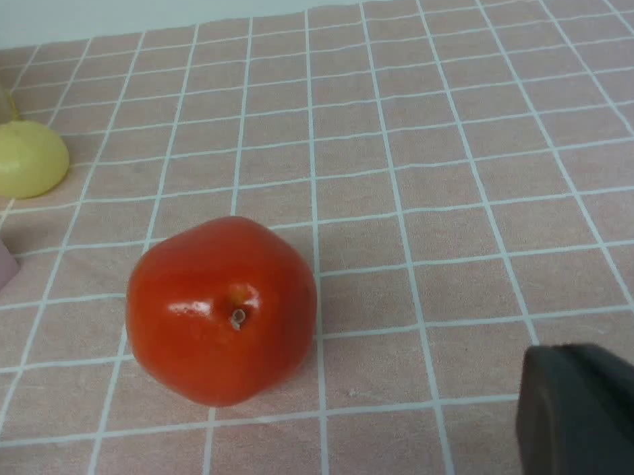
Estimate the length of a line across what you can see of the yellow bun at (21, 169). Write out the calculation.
True size ≈ 4.9 cm
Edges: (21, 120), (21, 199)
Size in the image = 199 - 120 = 79 px
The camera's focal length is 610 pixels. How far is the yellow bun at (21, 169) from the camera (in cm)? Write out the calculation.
Depth = focal length × true size / size in the image = 610 × 4.9 / 79 = 37.8 cm
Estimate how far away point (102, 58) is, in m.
0.512
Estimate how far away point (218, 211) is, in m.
0.356
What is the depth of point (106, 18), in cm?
53.3
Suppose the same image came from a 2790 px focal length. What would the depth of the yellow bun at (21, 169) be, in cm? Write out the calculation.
Depth = focal length × true size / size in the image = 2790 × 4.9 / 79 = 173.1 cm
